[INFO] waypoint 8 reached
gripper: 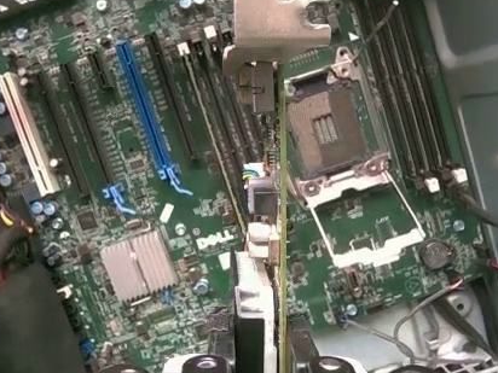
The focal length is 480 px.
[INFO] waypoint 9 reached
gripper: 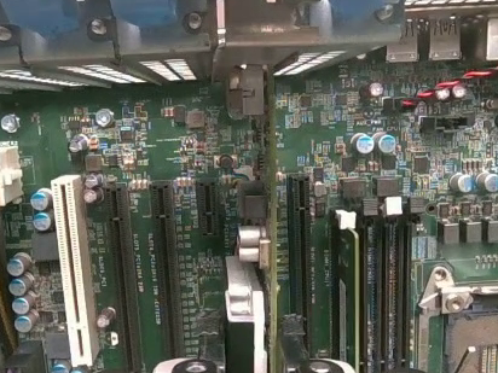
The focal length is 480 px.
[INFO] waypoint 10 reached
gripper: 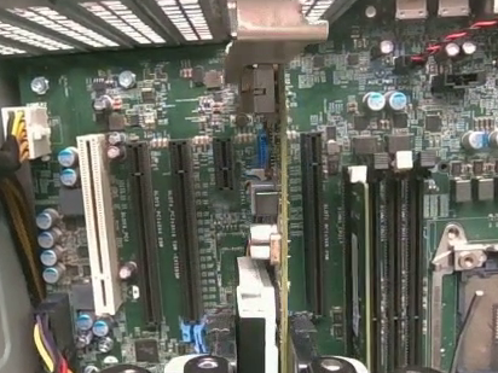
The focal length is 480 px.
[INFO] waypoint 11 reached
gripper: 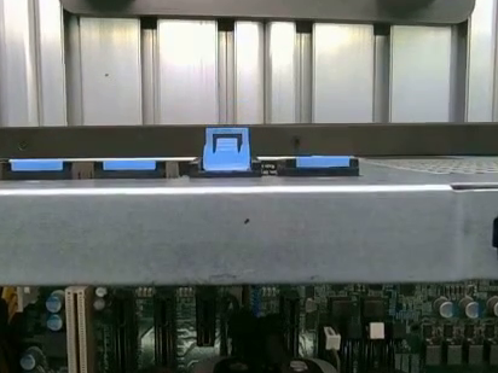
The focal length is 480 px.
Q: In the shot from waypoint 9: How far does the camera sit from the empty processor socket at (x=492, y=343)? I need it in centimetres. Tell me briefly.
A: It's roughly 23.6 centimetres from the lens.
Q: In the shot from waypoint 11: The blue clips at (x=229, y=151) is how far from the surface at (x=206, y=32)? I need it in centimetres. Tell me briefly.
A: 15.2 centimetres or so.
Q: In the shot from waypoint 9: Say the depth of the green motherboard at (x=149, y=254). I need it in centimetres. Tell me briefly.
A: Around 22.0 centimetres.
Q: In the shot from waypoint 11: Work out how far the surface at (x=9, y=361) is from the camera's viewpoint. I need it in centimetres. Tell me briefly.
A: 22.6 centimetres, roughly.
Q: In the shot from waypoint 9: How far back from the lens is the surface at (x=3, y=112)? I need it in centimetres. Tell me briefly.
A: Roughly 20.6 centimetres from the viewpoint.
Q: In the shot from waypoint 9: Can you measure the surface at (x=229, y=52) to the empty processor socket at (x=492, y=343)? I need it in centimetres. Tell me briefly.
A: Approximately 20.6 centimetres.
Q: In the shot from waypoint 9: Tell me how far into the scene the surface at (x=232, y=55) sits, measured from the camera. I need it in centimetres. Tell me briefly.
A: Somewhere near 12.1 centimetres.
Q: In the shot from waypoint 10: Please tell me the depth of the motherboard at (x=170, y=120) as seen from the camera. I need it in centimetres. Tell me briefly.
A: Roughly 22.5 centimetres.
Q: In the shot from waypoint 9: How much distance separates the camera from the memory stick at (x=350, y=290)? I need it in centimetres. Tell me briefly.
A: It's about 21.2 centimetres away.
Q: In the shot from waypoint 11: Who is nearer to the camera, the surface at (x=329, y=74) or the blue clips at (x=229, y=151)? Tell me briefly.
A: The blue clips at (x=229, y=151) sits closer.
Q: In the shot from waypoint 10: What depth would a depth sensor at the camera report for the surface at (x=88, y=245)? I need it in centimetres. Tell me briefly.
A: About 22.2 centimetres.
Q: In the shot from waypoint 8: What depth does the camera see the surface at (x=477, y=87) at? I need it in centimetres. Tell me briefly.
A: Looks like 31.3 centimetres.
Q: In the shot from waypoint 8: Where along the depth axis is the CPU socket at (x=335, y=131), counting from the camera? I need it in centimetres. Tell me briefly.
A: It's 34.3 centimetres away.
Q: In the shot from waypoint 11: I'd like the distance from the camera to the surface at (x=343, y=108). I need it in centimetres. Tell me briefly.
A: Close to 24.8 centimetres.
